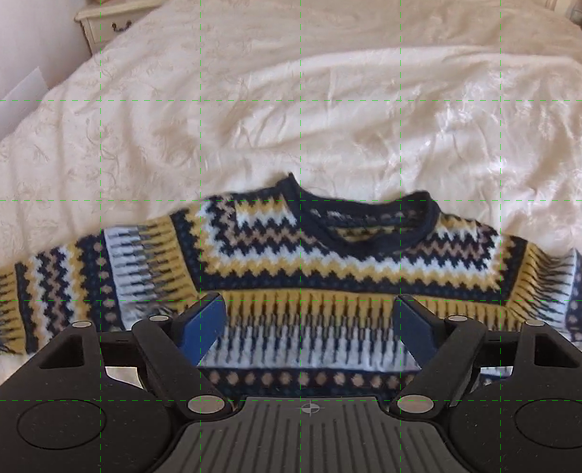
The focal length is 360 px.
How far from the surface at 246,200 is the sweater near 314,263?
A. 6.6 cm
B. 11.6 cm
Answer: B. 11.6 cm
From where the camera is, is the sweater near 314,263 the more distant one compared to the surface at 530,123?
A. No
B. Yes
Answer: A. No
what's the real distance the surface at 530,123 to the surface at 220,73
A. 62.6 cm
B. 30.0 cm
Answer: A. 62.6 cm
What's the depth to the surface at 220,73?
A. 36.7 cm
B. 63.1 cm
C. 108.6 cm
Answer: B. 63.1 cm
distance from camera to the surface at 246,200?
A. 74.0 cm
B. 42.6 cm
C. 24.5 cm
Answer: B. 42.6 cm
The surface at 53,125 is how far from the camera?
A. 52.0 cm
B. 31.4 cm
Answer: A. 52.0 cm
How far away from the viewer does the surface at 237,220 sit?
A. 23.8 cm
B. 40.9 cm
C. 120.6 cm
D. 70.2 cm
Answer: B. 40.9 cm
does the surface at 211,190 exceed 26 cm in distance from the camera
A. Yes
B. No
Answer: A. Yes
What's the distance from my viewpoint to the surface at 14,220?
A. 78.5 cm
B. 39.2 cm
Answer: B. 39.2 cm
